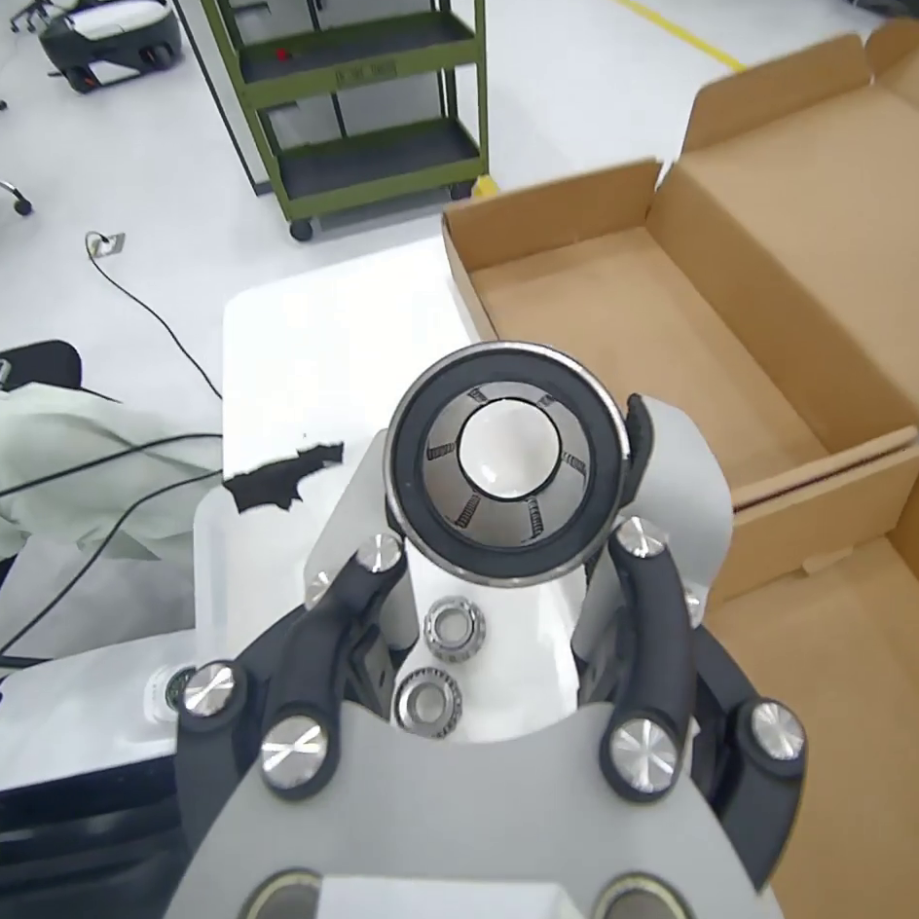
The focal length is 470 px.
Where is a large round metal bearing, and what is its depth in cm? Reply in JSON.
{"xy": [507, 443], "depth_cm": 10.4}
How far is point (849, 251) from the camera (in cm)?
31.9
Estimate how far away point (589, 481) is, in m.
0.099
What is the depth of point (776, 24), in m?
2.038
